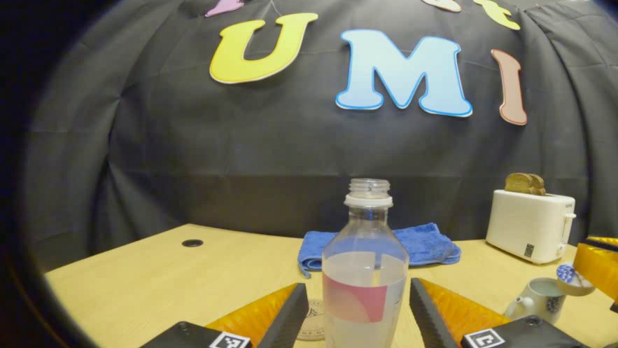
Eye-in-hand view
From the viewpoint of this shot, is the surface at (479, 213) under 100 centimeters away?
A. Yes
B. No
A
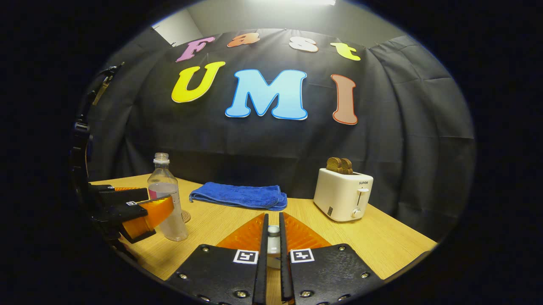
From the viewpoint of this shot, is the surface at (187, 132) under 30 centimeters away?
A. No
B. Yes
A
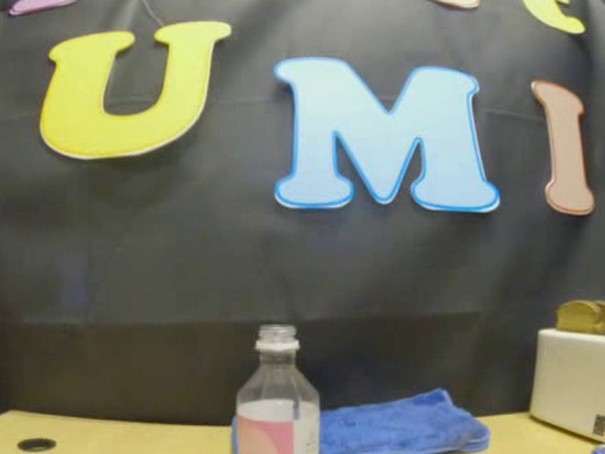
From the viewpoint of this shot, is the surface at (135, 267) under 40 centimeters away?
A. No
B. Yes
A
